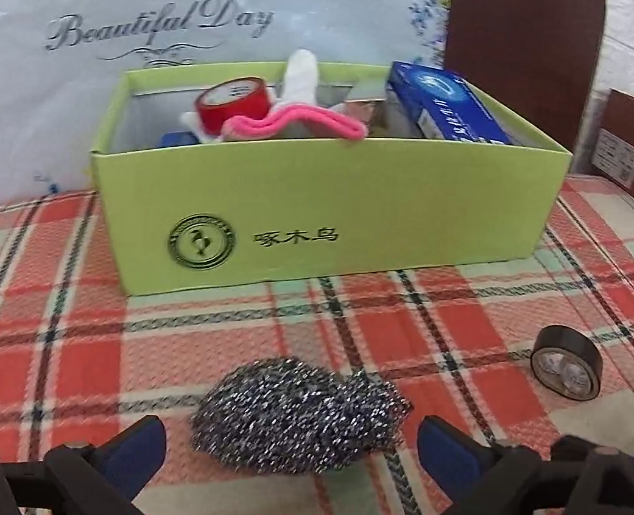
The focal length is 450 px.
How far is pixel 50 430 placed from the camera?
0.543ft

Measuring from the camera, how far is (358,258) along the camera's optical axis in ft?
0.874

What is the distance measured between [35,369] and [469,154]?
0.255m

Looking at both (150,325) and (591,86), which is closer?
(150,325)

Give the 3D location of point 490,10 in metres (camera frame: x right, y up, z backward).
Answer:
(0.163, 0.235, -0.357)

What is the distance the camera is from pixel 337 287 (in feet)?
0.863

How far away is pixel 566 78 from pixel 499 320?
33.1cm

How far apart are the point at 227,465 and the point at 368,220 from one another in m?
0.148

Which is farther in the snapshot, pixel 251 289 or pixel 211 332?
pixel 251 289

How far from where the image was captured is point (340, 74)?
13.77 inches

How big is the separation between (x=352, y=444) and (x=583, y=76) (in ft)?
1.583

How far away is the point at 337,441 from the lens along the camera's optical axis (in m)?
0.151

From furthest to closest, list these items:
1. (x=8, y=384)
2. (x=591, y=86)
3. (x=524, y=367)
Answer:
(x=591, y=86) → (x=524, y=367) → (x=8, y=384)

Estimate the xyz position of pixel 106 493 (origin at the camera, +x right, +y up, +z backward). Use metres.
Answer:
(-0.039, -0.043, -0.068)

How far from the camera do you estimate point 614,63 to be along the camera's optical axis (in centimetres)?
44.6

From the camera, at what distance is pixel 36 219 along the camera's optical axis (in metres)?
0.297

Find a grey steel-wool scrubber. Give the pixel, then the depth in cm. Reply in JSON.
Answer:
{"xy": [297, 423], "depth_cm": 15.0}

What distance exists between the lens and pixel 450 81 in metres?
0.307

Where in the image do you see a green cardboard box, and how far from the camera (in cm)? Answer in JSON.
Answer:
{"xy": [327, 216], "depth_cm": 24.1}
